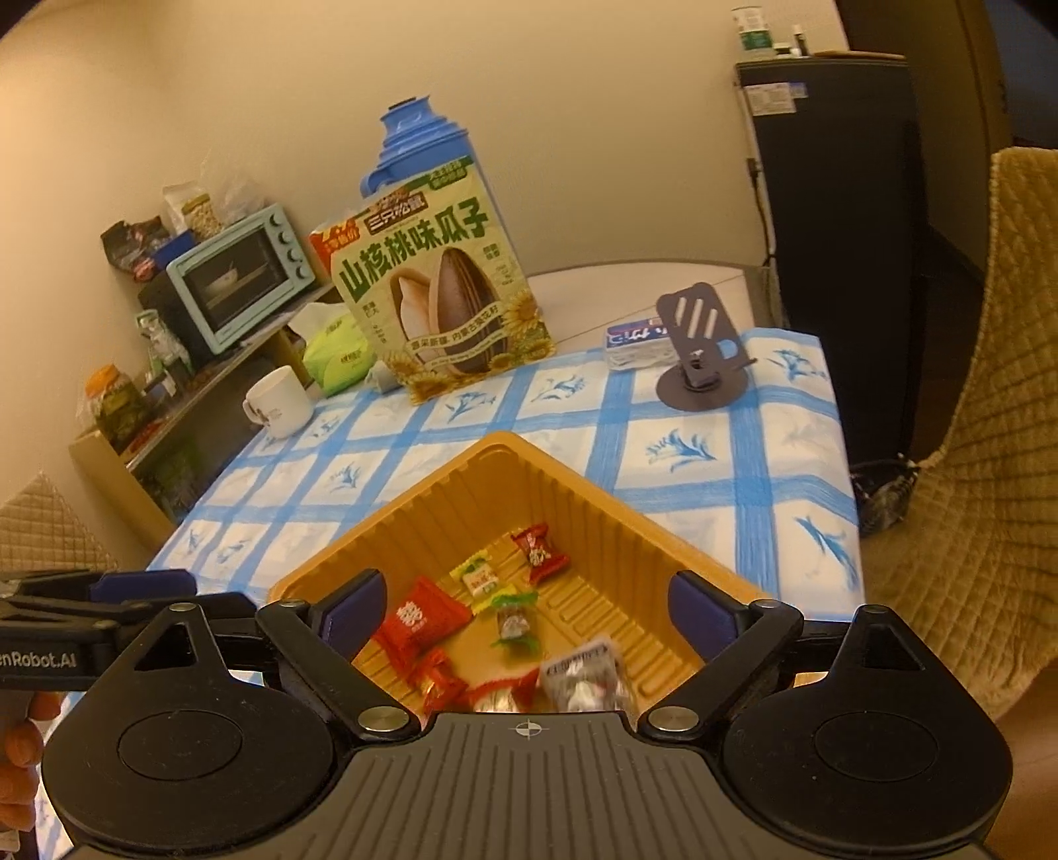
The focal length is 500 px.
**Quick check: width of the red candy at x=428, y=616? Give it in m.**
0.035 metres

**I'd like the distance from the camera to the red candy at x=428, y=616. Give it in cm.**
31.0 centimetres

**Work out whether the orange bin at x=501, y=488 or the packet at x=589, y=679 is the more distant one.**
the orange bin

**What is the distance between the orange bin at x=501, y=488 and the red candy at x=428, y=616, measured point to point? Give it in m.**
0.109 metres

